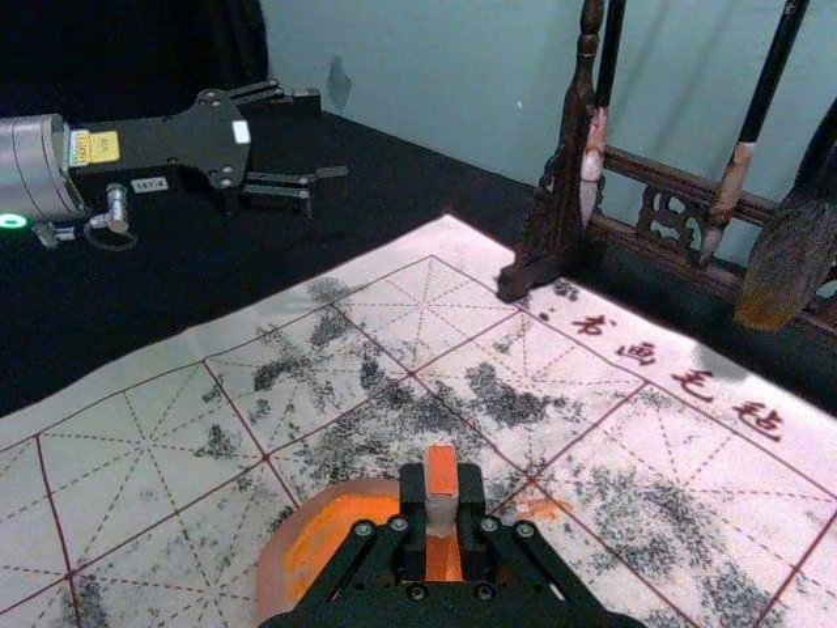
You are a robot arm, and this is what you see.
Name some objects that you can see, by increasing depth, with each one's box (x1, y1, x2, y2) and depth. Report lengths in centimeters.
1. calligraphy brush: [735, 99, 837, 330], 22.0 cm
2. white calligraphy practice mat: [0, 217, 837, 628], 24.6 cm
3. calligraphy brush: [698, 0, 808, 266], 25.0 cm
4. calligraphy brush: [579, 0, 626, 228], 31.0 cm
5. wooden brush stand: [498, 0, 837, 347], 36.1 cm

